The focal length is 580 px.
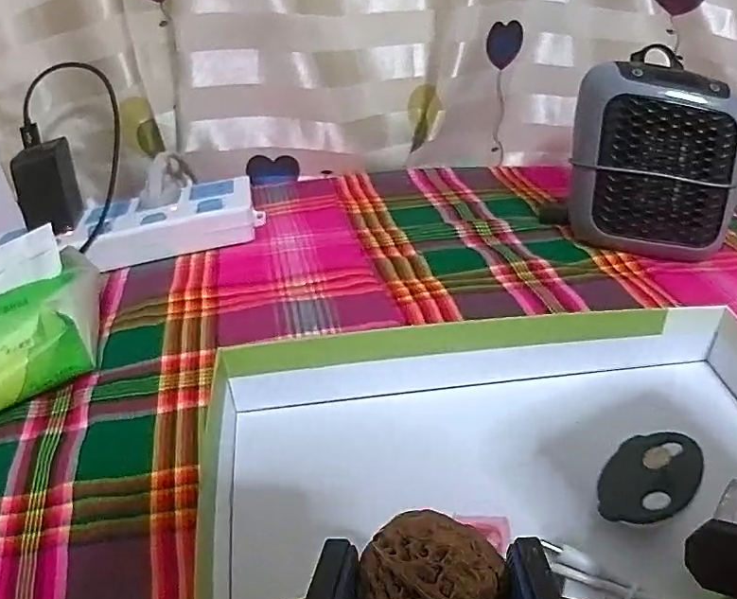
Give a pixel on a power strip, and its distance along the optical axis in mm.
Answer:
(165, 229), 388 mm

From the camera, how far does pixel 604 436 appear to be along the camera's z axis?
0.744ft

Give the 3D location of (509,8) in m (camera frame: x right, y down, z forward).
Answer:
(0.109, -0.248, 0.436)

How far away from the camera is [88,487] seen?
21.5 centimetres

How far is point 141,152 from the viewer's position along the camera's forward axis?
454 millimetres

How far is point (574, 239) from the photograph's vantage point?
398 mm

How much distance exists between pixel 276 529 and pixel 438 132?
1.309 ft

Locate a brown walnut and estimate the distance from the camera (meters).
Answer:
(430, 595), 0.099 meters

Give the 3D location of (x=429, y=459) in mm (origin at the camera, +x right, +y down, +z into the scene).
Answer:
(24, 63, 222)

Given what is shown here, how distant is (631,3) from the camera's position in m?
0.464

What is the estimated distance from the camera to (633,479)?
19.0 centimetres

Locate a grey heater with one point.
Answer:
[658, 177]

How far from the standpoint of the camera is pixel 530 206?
1.481 feet

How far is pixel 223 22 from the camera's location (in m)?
0.405

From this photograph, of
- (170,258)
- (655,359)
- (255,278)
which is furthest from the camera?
(170,258)

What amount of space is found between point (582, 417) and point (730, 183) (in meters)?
0.220

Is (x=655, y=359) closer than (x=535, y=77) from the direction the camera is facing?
Yes

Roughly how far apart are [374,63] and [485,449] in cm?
35.1

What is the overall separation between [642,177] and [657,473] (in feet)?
0.753

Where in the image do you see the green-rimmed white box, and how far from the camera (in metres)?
[430, 357], 0.247 metres

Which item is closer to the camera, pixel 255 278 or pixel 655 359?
pixel 655 359
